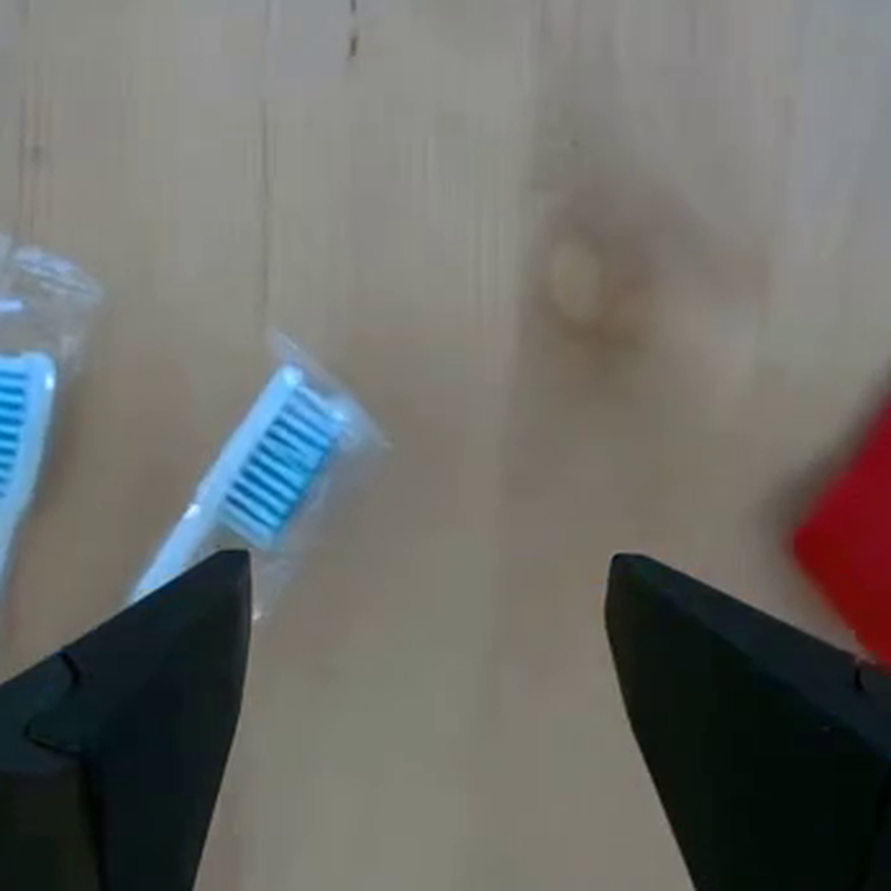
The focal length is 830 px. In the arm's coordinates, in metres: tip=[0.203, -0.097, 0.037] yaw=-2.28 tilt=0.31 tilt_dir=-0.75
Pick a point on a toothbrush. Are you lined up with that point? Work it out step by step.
Toothbrush: pixel (267, 469)
Going straight down, the gripper lands at: (402, 533)
Offset right in the picture ≈ -0.025 m
Offset up in the picture ≈ 0.013 m
Picture right, in the arm's axes = (cos(yaw), sin(yaw)) = (cos(-2.28), sin(-2.28)) = (-0.651, -0.759)
Picture up, in the arm's axes = (-sin(yaw), cos(yaw)) = (0.759, -0.651)
Move = offset right × picture right + offset up × picture up = -0.025 × (-0.651, -0.759) + 0.013 × (0.759, -0.651) = (0.026, 0.011) m
Target = tip + move = (0.203, -0.097) + (0.026, 0.011) = (0.229, -0.086) m
Distance to move = √(0.026² + 0.011²) = 0.028 m
Lined up (within 0.02 m)? 0.028 ≥ 0.02, so no
